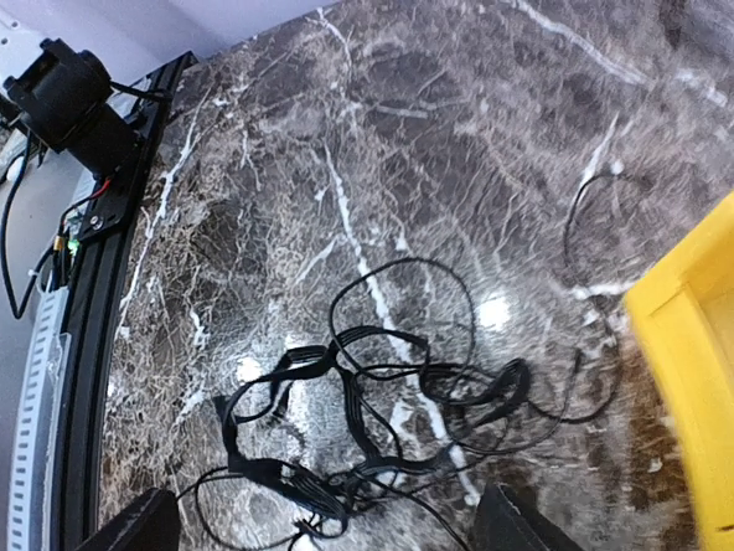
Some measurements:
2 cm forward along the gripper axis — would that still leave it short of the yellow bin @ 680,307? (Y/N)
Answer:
Y
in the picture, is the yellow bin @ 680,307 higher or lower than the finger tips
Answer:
Higher
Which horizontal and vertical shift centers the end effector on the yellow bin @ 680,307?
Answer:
Right: 13.3 cm and up: 3.2 cm
